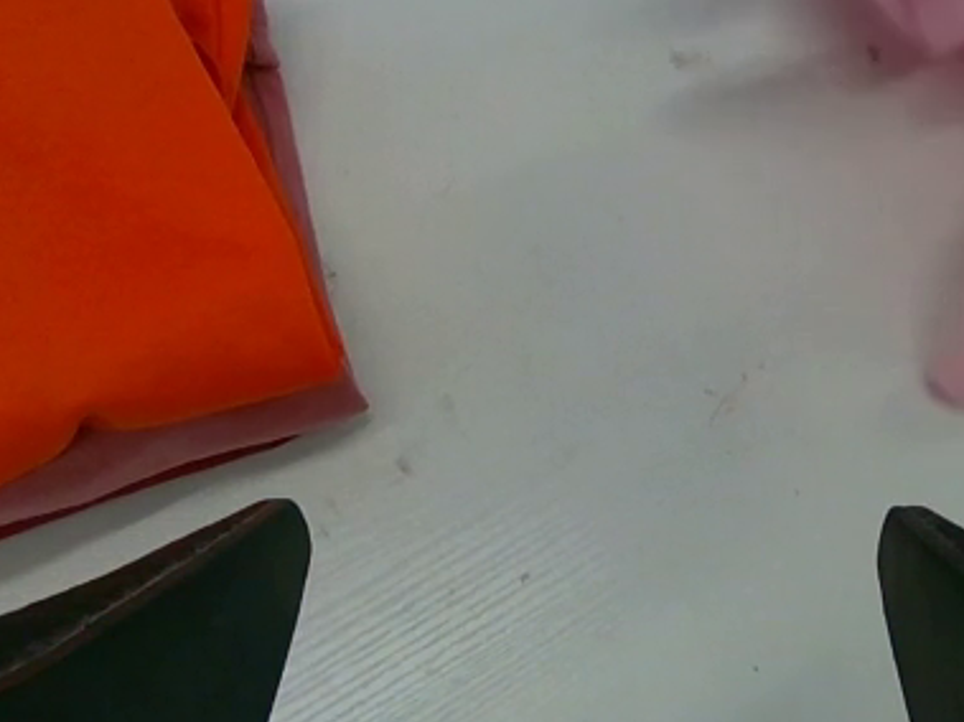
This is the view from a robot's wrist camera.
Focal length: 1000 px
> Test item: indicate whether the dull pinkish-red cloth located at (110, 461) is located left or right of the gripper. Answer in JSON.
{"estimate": "left"}
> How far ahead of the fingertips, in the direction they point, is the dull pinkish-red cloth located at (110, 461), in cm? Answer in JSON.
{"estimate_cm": 10.7}
